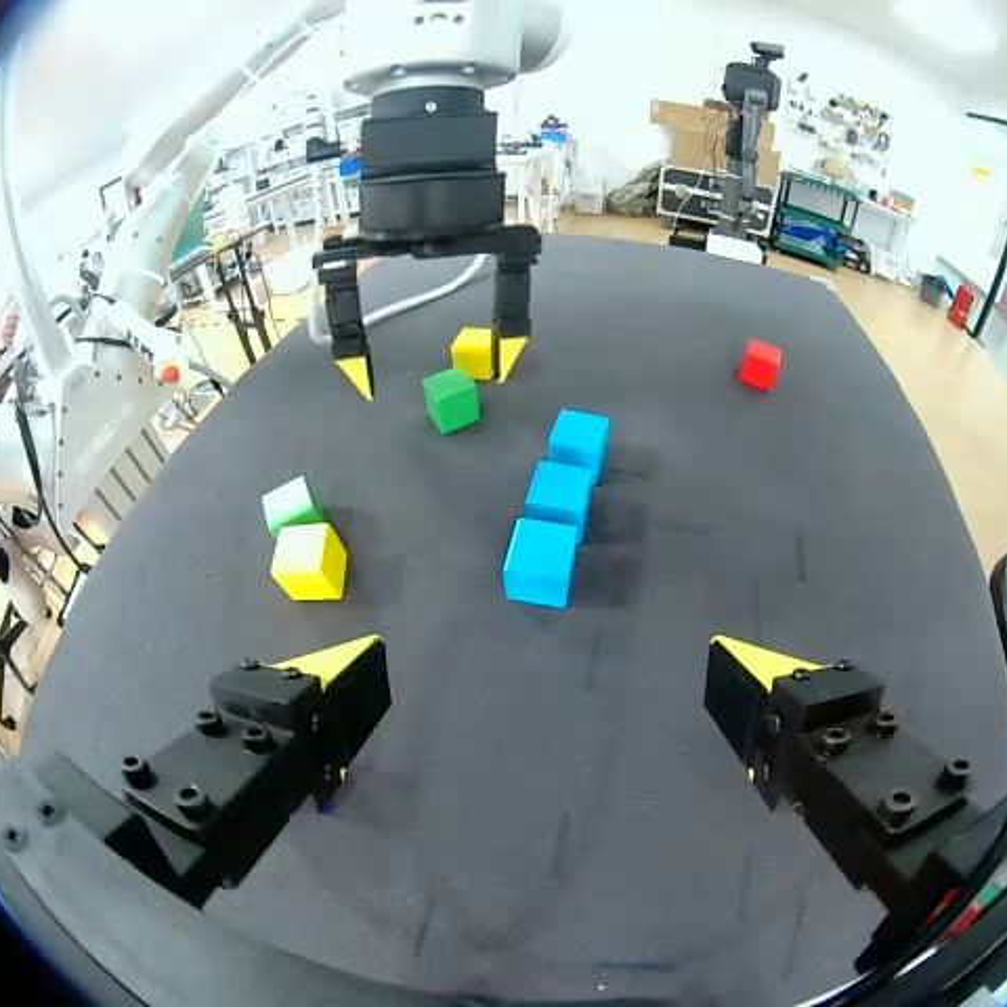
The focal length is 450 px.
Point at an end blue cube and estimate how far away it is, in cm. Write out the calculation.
Pixel: (538, 567)
Opposite edges: (533, 602), (545, 523)
Span in pixels = sqrt((545 - 533)^2 + (602 - 523)^2) = 80 px
True span: about 3.8 cm
Distance from the camera = focal length * true span / span in pixels = 450 * 3.8 / 80 = 21.4 cm
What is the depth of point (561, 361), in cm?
36.0
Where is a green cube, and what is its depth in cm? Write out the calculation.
Pixel: (450, 393)
Opposite edges: (429, 408), (478, 390)
Span in pixels = sqrt((478 - 429)^2 + (408 - 390)^2) = 52 px
True span: about 3.5 cm
Distance from the camera = focal length * true span / span in pixels = 450 * 3.5 / 52 = 30.3 cm
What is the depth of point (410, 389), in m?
0.33
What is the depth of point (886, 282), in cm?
310.5
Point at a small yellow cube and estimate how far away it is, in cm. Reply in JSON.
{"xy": [473, 347], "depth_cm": 32.0}
